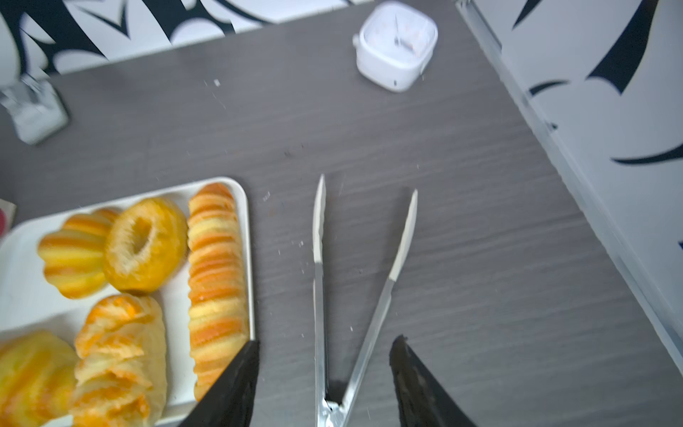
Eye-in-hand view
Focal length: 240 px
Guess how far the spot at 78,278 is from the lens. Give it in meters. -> Somewhere near 0.245m.
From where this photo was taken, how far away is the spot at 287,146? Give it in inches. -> It's roughly 12.4in from the lens.
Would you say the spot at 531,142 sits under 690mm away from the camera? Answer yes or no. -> Yes.
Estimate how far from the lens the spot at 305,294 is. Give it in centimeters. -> Around 24.9cm.
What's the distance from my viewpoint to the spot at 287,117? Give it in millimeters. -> The depth is 331mm.
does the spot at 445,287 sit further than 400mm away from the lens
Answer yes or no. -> No.
